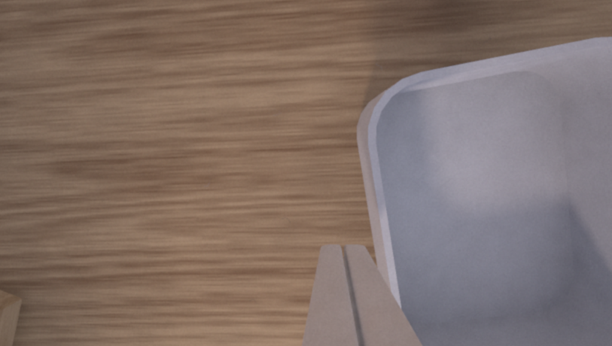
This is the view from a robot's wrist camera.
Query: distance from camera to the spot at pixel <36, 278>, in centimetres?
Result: 15.8
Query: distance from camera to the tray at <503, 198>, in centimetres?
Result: 13.1
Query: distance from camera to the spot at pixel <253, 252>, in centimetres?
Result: 14.7
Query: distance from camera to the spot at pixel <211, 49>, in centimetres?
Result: 13.4
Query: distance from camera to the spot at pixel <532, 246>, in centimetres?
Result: 13.3
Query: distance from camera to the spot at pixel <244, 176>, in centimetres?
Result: 14.1
